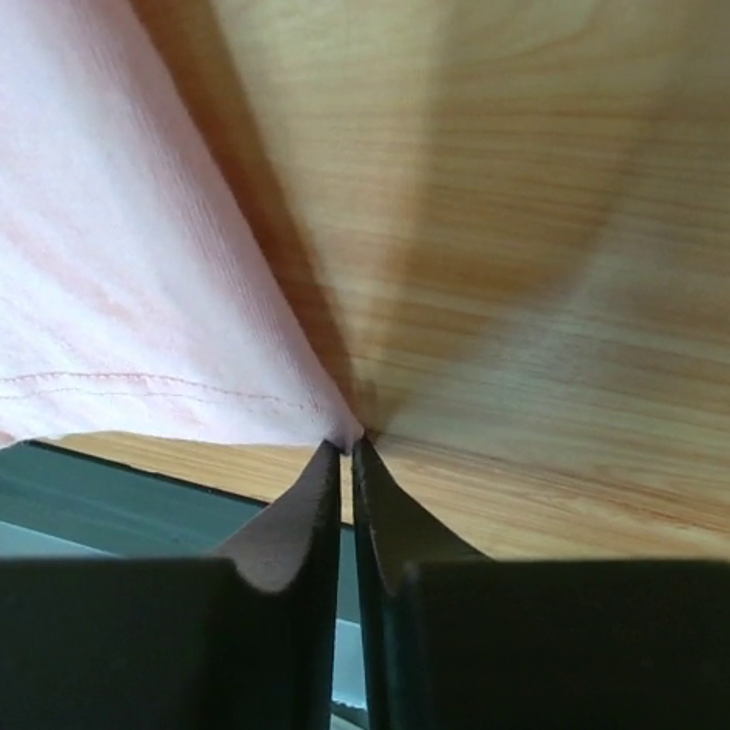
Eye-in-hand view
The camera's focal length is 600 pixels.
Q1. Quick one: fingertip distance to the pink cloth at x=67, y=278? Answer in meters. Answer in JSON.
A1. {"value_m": 0.074}

